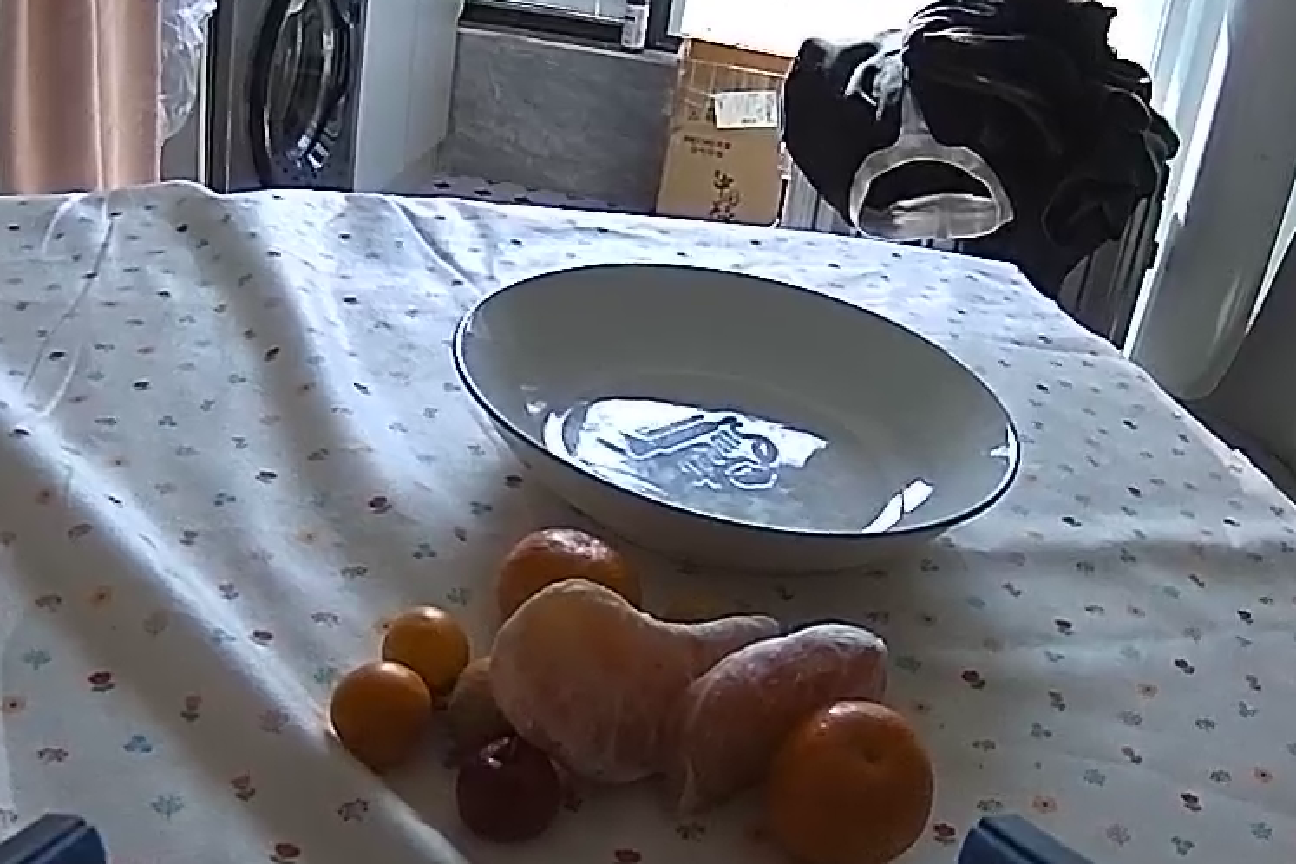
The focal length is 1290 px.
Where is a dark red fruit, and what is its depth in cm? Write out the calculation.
Pixel: (509, 786)
Edges: (460, 819), (551, 769)
Span in pixels = √((551 − 460)² + (819 − 769)²) = 104 px
Actual span ≈ 2.5 cm
Distance = focal length × actual span / span in pixels = 1290 × 2.5 / 104 = 31.0 cm
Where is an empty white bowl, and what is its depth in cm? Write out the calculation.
Pixel: (552, 387)
Edges: (455, 356), (1010, 484)
Span in pixels = √((1010 − 455)² + (484 − 356)²) = 570 px
Actual span ≈ 19.8 cm
Distance = focal length × actual span / span in pixels = 1290 × 19.8 / 570 = 44.8 cm
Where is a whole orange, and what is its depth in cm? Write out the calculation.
Pixel: (847, 783)
Edges: (787, 853), (912, 728)
Span in pixels = √((912 − 787)² + (853 − 728)²) = 177 px
Actual span ≈ 4.3 cm
Distance = focal length × actual span / span in pixels = 1290 × 4.3 / 177 = 31.3 cm
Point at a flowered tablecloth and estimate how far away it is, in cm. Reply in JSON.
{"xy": [30, 576], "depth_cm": 36.7}
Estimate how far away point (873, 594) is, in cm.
42.2
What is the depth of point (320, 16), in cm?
200.2
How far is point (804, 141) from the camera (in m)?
1.386
